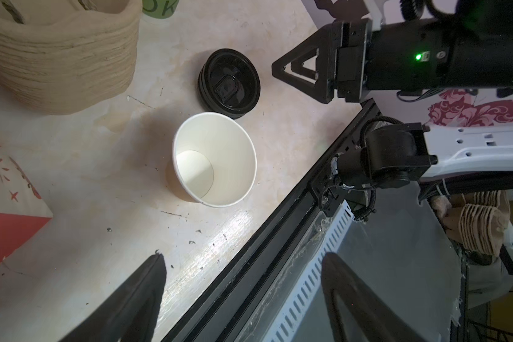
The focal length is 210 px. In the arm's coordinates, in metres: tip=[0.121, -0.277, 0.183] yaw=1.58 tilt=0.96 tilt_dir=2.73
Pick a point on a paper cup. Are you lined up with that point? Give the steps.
Paper cup: pixel (214, 156)
Where the gripper would land if lowered straight down: (164, 249)
Gap right in the image ≈ 0.046 m
Gap up in the image ≈ 0.106 m
Image right, in the arm's axes = (cos(yaw), sin(yaw)) = (cos(1.58), sin(1.58)) = (-0.009, 1.000)
Image up, in the arm's axes = (-sin(yaw), cos(yaw)) = (-1.000, -0.009)
Move = gap right × image right + gap up × image up = 0.046 × (-0.009, 1.000) + 0.106 × (-1.000, -0.009) = (-0.106, 0.045) m
Goal = tip + move = (0.121, -0.277) + (-0.106, 0.045) = (0.015, -0.232) m
Distance to move = √((-0.106)² + 0.045²) = 0.115 m
Lined up (within 0.02 m)? 0.115 ≥ 0.02, so no
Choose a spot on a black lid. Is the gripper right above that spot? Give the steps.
Black lid: pixel (229, 82)
Where the gripper would land if lowered straight down: (164, 249)
Gap right in the image ≈ 0.064 m
Gap up in the image ≈ 0.225 m
Image right, in the arm's axes = (cos(yaw), sin(yaw)) = (cos(1.58), sin(1.58)) = (-0.009, 1.000)
Image up, in the arm's axes = (-sin(yaw), cos(yaw)) = (-1.000, -0.009)
Move = gap right × image right + gap up × image up = 0.064 × (-0.009, 1.000) + 0.225 × (-1.000, -0.009) = (-0.226, 0.062) m
Goal = tip + move = (0.121, -0.277) + (-0.226, 0.062) = (-0.105, -0.215) m
Distance to move = √((-0.226)² + 0.062²) = 0.234 m
Lined up (within 0.02 m)? 0.234 ≥ 0.02, so no
